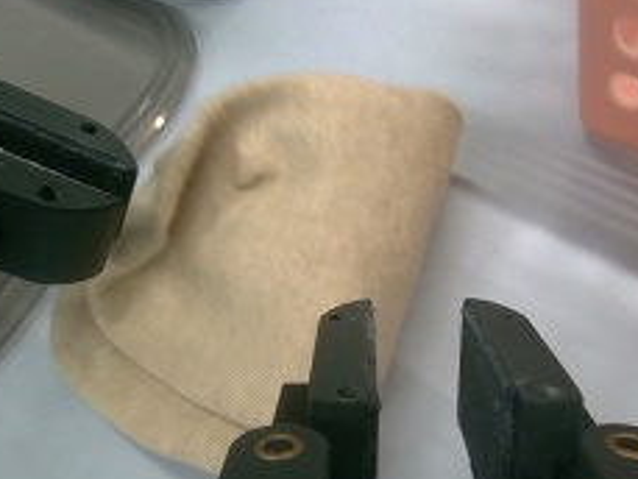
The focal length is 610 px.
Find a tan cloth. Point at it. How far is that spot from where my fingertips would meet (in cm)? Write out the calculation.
Where the fingertips would meet: pixel (416, 366), depth ~ 11.2 cm
Tan cloth: pixel (277, 224), depth ~ 13.6 cm
Forward = object depth - fingertip depth = 13.6 - 11.2 = 2.4 cm
Right of the fingertips ~ -2.9 cm
Down from the fingertips ~ -3.0 cm
Straight-line distance = sqrt(forward**2 + right**2 + down**2) = sqrt(2.4**2 + (-2.9)**2 + (-3.0)**2) = 4.8 cm
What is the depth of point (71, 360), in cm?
15.6
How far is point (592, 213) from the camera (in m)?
0.148
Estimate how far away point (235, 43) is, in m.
0.204
